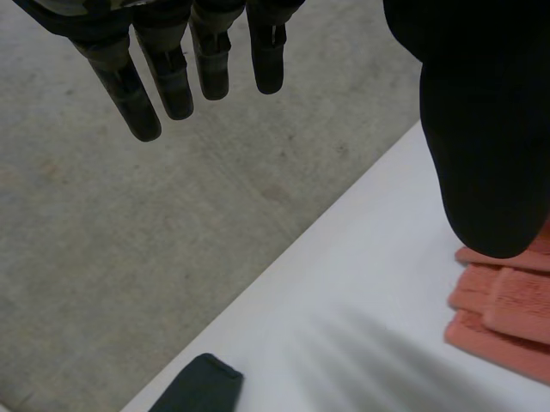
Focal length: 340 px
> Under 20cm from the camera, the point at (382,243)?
No.
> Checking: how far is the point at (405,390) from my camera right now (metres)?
0.247m.
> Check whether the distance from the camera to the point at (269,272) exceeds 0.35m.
Yes.
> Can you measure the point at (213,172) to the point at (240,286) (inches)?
9.3in.
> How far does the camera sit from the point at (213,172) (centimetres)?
66.8cm.
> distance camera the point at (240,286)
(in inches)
27.0in.
